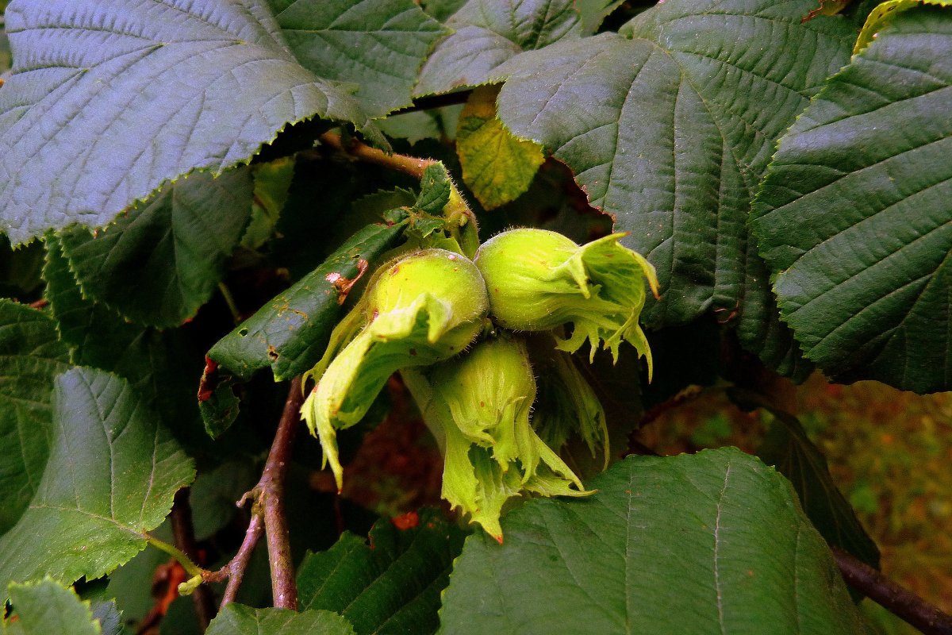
With the gripper opened to 0.1 metres, will the hazelnut cluster at <486, 358> fit between the fingers? Return a boolean.
=> true
With the gripper opened to 0.03 metres, will the unripe nut at <568, 287> fit between the fingers? Return a boolean.
=> true
Distance, the hazelnut cluster at <486, 358> to the green hazelnut at <396, 337>? (Unit: m) Reply in plain English.
=> It comes to 0.022 metres.
What's the physical length of the green hazelnut at <396, 337>? (Unit: m) Reply in plain English.
=> close to 0.033 metres
